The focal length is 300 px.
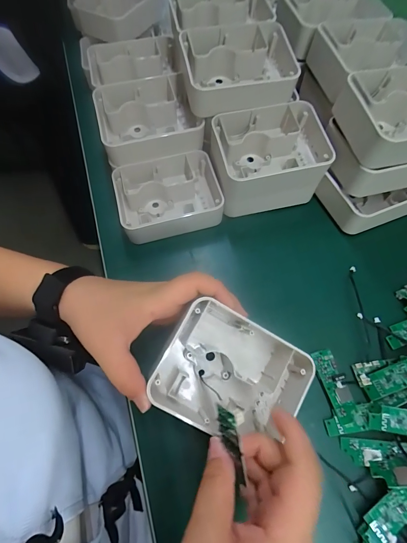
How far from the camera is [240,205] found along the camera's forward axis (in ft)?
1.242

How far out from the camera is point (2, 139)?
1132mm

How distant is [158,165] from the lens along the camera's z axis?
398 millimetres

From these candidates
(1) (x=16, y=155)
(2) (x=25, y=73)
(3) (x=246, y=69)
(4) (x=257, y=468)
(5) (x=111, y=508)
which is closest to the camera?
(4) (x=257, y=468)

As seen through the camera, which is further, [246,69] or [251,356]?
[246,69]

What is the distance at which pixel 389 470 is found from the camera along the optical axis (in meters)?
0.261

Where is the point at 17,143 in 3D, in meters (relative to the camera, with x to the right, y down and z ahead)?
(-0.711, -0.489, 1.145)

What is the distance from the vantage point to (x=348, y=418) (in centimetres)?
28.8

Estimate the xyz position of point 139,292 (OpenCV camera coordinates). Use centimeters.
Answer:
(-5.6, 1.8, 26.1)

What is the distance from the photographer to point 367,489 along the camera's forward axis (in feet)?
0.877

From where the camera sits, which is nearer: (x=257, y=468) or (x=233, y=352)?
(x=257, y=468)

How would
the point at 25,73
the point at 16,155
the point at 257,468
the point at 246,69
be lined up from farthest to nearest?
1. the point at 16,155
2. the point at 25,73
3. the point at 246,69
4. the point at 257,468

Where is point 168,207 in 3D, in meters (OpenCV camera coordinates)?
(-0.047, -0.085, 0.400)

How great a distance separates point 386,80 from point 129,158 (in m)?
0.304

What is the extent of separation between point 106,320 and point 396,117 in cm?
36.5

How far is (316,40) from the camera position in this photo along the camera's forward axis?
1.175 feet

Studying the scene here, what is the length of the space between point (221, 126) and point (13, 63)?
46.1 cm

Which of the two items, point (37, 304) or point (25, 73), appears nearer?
point (37, 304)

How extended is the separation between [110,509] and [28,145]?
127.8cm

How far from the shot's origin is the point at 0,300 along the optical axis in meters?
0.283

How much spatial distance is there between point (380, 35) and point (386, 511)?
50.8 centimetres

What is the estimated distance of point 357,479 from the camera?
0.892 ft

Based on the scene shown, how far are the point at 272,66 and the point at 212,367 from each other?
1.225 ft
